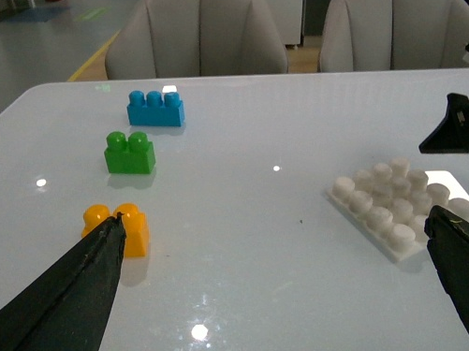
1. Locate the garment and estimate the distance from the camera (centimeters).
I'd need a view that shows the garment, and this one doesn't.
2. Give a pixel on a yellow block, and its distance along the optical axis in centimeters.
x=137, y=238, 40.1 centimetres
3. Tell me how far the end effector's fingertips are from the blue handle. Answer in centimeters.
There isn't a blue handle in this view.
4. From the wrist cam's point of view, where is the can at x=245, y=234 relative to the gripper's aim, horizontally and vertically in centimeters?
No can in view, so I can't say.
